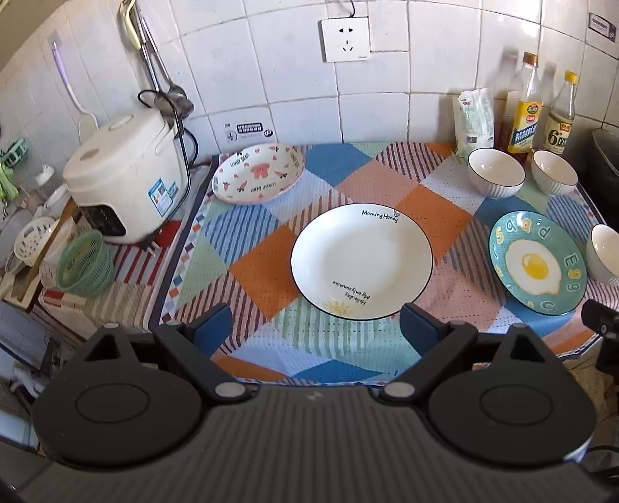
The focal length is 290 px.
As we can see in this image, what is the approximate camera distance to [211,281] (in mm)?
457

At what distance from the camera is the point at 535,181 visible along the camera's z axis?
1.504 feet

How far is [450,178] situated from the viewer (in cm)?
52.0

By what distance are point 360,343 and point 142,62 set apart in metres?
0.703

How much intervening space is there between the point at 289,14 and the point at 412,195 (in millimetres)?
412

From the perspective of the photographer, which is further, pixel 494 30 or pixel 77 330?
pixel 77 330

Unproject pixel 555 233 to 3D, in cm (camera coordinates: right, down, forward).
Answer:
(42.5, -0.9, 37.1)

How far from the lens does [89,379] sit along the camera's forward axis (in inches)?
2.03

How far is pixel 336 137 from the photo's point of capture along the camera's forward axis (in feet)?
2.064

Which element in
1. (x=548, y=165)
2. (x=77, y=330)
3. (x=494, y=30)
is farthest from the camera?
(x=77, y=330)

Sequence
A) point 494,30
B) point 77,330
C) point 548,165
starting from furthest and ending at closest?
point 77,330
point 548,165
point 494,30

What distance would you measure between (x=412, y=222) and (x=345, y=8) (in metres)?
0.401

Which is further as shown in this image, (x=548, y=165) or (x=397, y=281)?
(x=548, y=165)

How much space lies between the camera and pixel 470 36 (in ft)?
1.285

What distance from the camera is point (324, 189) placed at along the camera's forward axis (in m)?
0.549

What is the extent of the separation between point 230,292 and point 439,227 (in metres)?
0.355

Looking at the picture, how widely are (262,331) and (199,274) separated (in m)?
0.165

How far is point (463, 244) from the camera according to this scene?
42.3 cm

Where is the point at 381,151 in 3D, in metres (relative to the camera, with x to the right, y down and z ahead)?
(0.150, -0.189, 0.595)

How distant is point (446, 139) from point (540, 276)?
15.00 inches

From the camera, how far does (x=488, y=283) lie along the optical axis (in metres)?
0.372

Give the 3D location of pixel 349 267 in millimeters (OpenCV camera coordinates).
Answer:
(55, 41, 418)

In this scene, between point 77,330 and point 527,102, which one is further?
point 77,330
